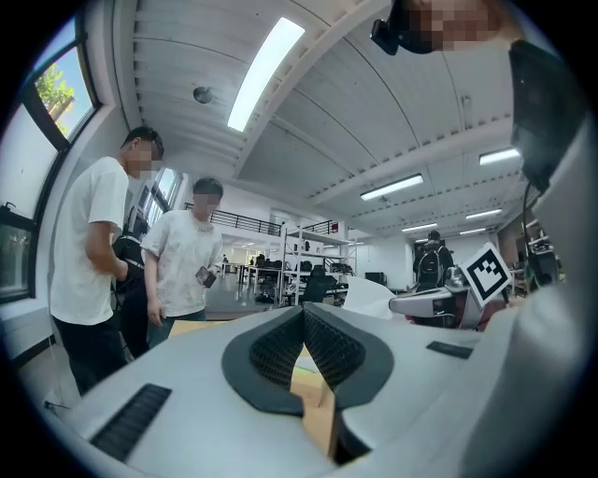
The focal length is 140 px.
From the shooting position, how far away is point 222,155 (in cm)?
195.4

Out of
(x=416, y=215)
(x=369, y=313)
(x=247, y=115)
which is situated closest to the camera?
(x=369, y=313)

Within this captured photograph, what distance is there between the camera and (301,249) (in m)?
2.61

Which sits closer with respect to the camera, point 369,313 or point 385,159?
point 369,313

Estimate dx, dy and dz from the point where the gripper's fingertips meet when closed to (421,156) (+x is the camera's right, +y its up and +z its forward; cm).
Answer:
(175.1, 125.4, 139.7)

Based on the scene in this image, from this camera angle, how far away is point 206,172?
202.2 cm

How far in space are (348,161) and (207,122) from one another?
2117mm

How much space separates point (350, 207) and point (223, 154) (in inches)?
127.59

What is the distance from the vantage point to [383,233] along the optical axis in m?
5.00

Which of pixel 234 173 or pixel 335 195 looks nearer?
pixel 234 173

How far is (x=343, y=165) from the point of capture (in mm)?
2169

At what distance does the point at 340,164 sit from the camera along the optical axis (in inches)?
85.11

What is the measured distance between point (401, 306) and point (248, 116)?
5.578ft

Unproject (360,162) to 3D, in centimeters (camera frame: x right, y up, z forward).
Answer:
(96.7, 124.2, 205.3)

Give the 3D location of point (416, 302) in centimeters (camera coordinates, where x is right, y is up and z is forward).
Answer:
(16.6, -9.3, 15.9)

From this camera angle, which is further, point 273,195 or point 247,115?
point 273,195

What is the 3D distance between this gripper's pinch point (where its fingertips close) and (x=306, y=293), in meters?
2.17

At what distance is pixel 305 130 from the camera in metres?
1.55

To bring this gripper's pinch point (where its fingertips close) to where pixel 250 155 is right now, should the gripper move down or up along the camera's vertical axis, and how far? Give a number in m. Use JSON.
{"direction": "up", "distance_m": 1.400}

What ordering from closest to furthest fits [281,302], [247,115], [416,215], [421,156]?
[247,115]
[421,156]
[281,302]
[416,215]

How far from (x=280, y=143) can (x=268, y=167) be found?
0.60 meters

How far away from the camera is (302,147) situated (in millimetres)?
1862

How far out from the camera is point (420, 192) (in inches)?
102.48

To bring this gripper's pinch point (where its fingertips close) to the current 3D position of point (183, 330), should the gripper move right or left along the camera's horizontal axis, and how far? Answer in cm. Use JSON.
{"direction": "left", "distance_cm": 58.0}

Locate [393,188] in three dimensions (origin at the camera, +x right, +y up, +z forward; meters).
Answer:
(1.548, 0.844, 2.039)

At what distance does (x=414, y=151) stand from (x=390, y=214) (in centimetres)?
256.9

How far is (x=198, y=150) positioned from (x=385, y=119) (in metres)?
2.73
